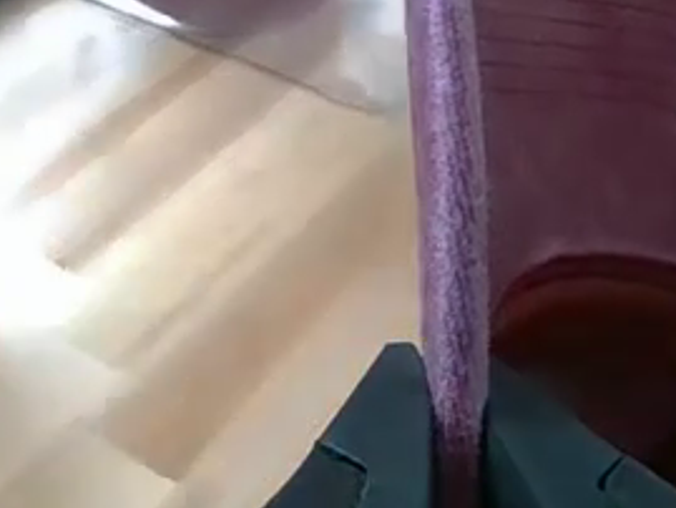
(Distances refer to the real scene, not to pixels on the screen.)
From the spot at column 182, row 36 to the spot at column 518, row 453 it is 394mm.
From the spot at column 498, row 373 to the spot at column 448, row 358 it is 11mm.
From the spot at column 101, row 225 to the spot at column 187, row 104 it is 84mm.
